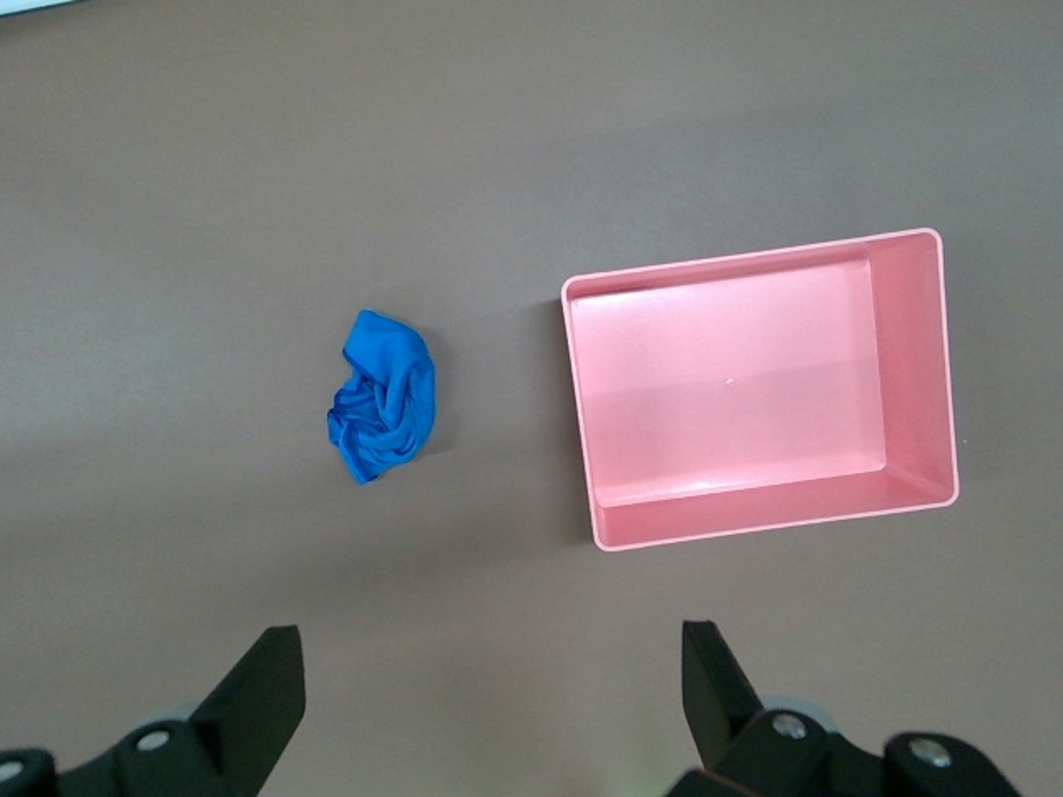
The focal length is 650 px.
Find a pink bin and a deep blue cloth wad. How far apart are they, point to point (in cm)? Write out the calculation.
Pink bin: at (761, 389), depth ≈ 64.1 cm
Deep blue cloth wad: at (382, 415), depth ≈ 61.6 cm
Difference across the image ≈ 37.3 cm
Depth difference = 64.1 - 61.6 = 2.5 cm
Distance = √(difference across the image² + depth difference²) = √(37.3² + 2.5²) = 37.4 cm
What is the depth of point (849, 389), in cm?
64.0
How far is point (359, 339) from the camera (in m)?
0.62
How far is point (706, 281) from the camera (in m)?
0.63
